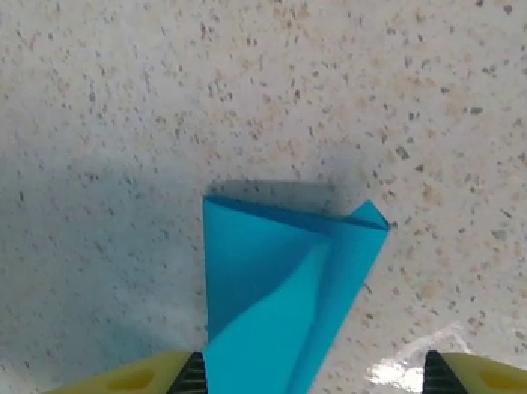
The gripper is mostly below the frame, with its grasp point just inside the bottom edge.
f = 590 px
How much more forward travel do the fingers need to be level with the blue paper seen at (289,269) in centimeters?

11.2cm

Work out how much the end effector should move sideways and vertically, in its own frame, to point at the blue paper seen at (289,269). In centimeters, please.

left by 0.8cm / down by 6.1cm

